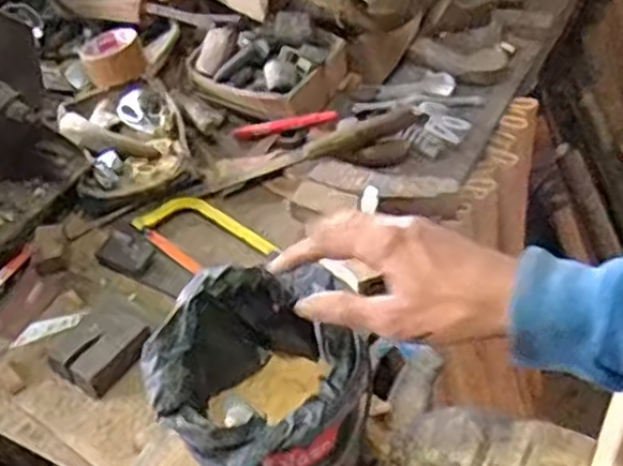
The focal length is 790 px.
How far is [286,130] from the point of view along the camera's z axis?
3.531 ft

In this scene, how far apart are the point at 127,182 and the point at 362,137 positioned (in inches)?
12.18

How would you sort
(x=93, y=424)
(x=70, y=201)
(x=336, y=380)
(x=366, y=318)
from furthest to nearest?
(x=70, y=201) > (x=93, y=424) > (x=336, y=380) > (x=366, y=318)

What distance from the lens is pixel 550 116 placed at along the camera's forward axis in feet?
5.32

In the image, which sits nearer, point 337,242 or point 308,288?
point 337,242

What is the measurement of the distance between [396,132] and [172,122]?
30.3 cm

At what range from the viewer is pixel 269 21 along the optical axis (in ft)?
3.93

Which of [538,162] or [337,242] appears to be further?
[538,162]

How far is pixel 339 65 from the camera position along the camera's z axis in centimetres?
117.6

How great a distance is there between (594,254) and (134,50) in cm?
105.9

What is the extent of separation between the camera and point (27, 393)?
2.701ft

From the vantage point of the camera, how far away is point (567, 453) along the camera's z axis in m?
0.50

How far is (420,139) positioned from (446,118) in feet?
0.19

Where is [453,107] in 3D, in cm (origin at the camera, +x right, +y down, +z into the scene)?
(19.9, -17.7, 112.0)

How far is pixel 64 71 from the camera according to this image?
3.805ft

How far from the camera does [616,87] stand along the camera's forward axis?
1.65m

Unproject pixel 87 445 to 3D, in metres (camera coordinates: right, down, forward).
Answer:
(-0.224, 0.212, 0.774)

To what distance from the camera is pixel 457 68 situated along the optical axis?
118.1cm

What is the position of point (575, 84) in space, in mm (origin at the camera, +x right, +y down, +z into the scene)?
(536, -303, 1625)

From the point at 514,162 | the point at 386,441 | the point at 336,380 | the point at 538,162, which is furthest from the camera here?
the point at 538,162

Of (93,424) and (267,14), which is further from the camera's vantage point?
(267,14)

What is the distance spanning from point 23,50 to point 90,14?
1.211 ft

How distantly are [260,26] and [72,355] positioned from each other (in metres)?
0.63
